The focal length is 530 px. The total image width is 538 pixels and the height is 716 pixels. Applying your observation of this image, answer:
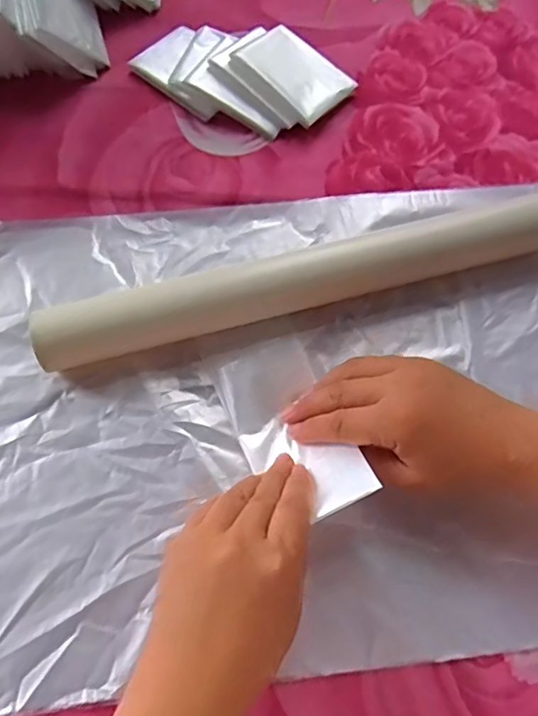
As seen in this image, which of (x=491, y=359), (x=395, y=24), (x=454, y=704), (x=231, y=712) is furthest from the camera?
(x=395, y=24)

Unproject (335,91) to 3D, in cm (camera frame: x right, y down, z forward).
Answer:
(5.2, -20.9, 41.9)

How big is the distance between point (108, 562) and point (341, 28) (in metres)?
0.459

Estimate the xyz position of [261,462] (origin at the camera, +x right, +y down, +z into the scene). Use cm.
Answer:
(-0.5, 6.5, 32.9)

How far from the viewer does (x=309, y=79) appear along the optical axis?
41.6cm

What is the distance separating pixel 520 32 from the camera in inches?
18.04

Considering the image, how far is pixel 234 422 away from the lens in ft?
1.104

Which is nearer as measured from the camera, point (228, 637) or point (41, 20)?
point (228, 637)

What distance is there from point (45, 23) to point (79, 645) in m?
0.427

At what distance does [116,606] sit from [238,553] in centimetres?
11.1

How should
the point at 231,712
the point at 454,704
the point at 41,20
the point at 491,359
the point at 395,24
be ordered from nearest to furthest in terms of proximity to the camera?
the point at 231,712, the point at 454,704, the point at 491,359, the point at 41,20, the point at 395,24

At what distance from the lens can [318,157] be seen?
0.409m

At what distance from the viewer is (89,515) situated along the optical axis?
0.319 meters

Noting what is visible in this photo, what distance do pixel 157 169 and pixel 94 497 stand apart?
24.3 cm

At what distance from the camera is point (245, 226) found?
391 mm

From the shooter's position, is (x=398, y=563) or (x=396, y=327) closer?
(x=398, y=563)

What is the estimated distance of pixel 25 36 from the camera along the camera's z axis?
0.392m

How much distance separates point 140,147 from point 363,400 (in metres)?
0.266

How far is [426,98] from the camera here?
17.08 inches

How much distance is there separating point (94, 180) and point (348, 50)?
0.792 feet

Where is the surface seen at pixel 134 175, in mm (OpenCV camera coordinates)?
(-102, -138, 404)

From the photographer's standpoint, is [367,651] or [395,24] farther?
[395,24]

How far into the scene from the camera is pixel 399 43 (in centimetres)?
45.3
